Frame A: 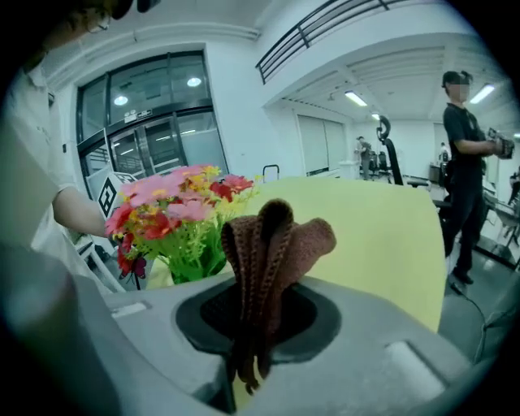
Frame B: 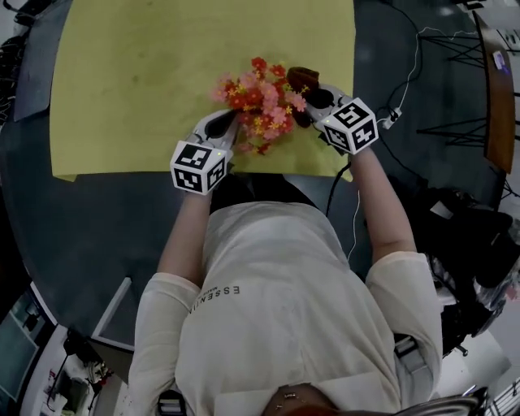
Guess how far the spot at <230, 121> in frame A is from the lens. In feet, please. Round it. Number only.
8
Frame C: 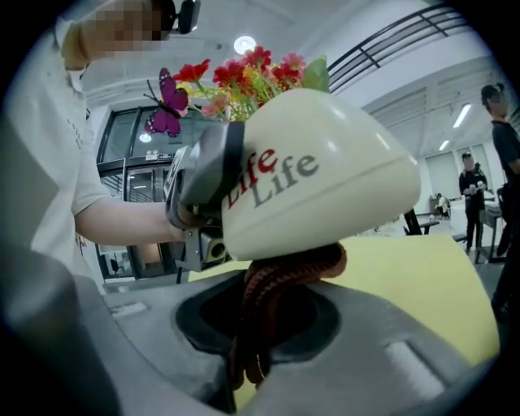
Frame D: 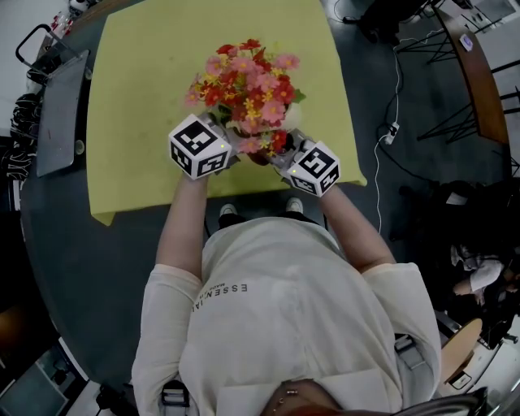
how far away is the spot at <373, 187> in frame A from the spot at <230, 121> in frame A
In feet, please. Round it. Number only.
10
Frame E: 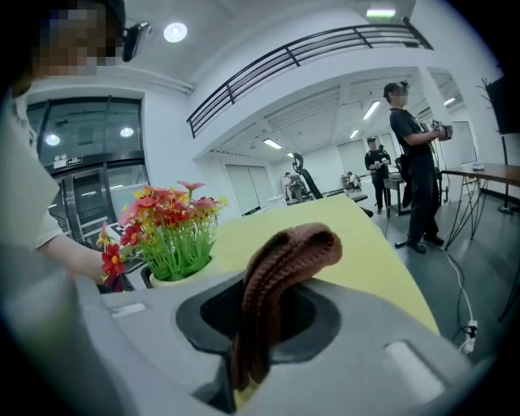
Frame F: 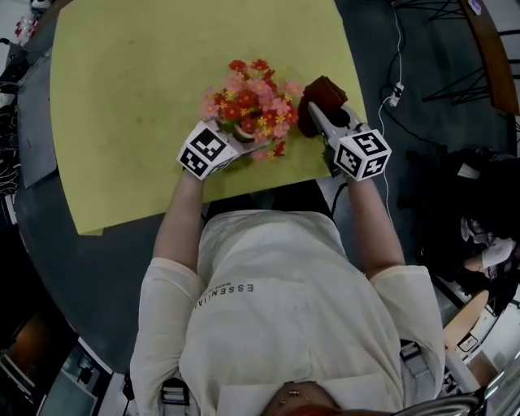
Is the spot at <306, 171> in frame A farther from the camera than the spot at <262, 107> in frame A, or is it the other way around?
spot at <306, 171> in frame A
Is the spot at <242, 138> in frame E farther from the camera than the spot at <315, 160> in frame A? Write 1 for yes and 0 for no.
0
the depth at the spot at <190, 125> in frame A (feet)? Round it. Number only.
8
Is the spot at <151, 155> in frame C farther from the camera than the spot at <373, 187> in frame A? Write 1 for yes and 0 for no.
1
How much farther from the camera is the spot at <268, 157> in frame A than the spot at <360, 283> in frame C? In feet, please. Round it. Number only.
9
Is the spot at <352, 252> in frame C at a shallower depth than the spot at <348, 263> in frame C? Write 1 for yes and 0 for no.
0
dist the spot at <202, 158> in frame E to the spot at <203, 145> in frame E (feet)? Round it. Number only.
2
